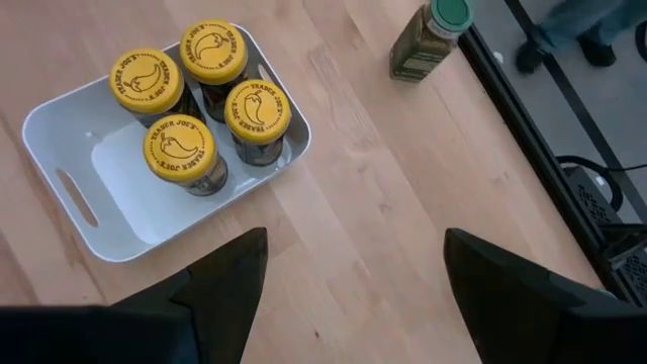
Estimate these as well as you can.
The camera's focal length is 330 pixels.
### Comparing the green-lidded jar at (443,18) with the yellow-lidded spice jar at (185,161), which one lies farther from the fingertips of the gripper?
The green-lidded jar.

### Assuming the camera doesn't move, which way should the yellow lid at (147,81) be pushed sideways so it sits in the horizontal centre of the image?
Right.

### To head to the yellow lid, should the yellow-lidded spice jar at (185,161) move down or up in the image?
Up.

